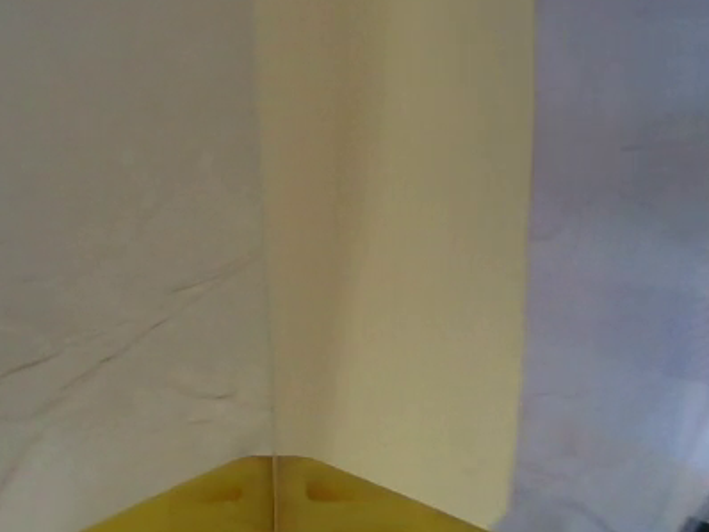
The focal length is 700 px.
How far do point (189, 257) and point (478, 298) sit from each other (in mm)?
110

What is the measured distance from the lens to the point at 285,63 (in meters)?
0.132

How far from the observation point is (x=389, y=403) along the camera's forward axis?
0.183 metres

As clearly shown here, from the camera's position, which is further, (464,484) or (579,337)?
(579,337)

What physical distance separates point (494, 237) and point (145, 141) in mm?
127

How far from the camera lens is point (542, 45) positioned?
21.5 cm

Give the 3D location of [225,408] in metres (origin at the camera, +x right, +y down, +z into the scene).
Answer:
(-0.025, 0.028, 0.136)

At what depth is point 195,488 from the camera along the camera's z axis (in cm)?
8.0

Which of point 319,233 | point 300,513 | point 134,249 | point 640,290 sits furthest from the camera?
point 640,290

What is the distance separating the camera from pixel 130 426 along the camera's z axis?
0.119m

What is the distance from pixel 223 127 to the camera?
0.123m

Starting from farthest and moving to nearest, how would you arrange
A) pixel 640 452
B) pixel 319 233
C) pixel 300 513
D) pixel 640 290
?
pixel 640 452, pixel 640 290, pixel 319 233, pixel 300 513

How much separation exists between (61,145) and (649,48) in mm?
257

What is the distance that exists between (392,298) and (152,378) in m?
0.072

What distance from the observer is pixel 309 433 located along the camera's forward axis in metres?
0.159

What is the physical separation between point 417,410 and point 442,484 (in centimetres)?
3.3

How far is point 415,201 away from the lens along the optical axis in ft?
0.578

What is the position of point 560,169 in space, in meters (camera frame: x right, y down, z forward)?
(0.068, -0.032, 0.241)

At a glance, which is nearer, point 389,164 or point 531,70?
point 389,164

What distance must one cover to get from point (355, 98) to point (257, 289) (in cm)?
4.7

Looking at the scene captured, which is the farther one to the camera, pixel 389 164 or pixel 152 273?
pixel 389 164

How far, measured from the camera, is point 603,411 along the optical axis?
31.9 centimetres

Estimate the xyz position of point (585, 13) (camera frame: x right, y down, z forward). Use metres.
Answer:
(0.075, -0.083, 0.235)
